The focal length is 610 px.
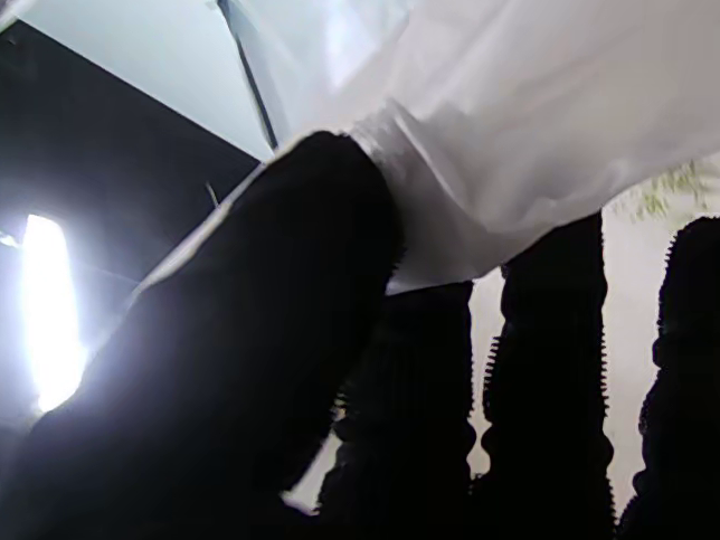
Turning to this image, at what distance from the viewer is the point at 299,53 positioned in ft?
7.469

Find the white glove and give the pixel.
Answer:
[632,50]

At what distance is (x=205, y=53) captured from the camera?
303.3 cm

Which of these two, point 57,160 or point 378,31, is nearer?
point 378,31

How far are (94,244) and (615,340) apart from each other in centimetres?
282.5

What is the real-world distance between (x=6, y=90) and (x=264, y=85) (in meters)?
1.691

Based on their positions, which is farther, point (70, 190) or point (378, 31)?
point (70, 190)

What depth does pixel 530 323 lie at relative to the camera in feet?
0.377

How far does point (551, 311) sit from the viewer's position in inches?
4.49

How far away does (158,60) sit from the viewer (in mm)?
3110

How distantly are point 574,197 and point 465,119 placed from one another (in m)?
0.022

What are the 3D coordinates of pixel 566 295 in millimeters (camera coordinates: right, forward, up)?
(40, 114, -5)

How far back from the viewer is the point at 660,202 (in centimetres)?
66.5

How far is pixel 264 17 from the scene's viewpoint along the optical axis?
2.553 meters

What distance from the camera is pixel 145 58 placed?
3.115 meters

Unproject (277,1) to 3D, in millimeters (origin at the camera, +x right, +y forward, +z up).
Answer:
(-290, 2516, 1025)

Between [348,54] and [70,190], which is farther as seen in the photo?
[70,190]

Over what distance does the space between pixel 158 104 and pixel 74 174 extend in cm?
56.3
